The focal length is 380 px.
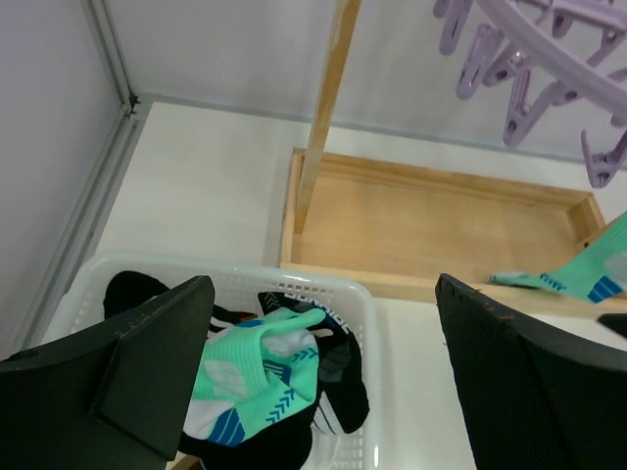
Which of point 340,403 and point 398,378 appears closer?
point 340,403

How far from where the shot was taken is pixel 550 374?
7.3 centimetres

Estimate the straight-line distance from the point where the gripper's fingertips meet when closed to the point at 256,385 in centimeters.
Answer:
27.2

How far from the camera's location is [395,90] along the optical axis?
725mm

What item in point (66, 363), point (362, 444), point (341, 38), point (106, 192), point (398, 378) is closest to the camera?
point (66, 363)

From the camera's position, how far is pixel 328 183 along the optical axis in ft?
2.239

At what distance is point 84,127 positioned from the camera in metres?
0.634

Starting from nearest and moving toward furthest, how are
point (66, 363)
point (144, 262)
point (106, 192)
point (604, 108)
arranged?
point (66, 363)
point (604, 108)
point (144, 262)
point (106, 192)

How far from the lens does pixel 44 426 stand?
0.064 metres

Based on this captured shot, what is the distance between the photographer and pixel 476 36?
30.6cm

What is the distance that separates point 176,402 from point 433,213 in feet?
2.061

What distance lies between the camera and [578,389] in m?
0.064

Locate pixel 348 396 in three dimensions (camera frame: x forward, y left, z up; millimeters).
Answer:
(397, -31, -167)

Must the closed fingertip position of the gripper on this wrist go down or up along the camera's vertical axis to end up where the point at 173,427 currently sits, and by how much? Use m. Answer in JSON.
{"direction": "down", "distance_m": 0.038}

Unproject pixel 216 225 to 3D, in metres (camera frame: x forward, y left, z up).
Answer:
(0.608, 0.163, 0.016)

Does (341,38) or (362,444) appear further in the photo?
(362,444)

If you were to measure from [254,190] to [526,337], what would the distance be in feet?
1.974

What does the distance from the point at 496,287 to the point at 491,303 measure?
513 millimetres

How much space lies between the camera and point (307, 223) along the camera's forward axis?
632 mm

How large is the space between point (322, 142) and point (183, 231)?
0.915 feet

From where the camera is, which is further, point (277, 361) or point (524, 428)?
point (277, 361)

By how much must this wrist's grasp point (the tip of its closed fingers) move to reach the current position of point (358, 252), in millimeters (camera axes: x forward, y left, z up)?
(470, -63, -7)

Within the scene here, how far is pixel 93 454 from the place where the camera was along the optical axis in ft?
0.256

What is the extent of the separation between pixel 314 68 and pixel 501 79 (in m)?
0.462

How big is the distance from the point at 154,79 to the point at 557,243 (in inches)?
32.08

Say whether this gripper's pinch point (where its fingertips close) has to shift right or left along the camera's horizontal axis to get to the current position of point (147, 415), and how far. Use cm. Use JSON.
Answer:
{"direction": "left", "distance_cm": 4.5}

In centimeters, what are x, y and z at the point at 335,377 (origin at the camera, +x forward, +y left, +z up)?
(42.2, -1.9, -15.7)
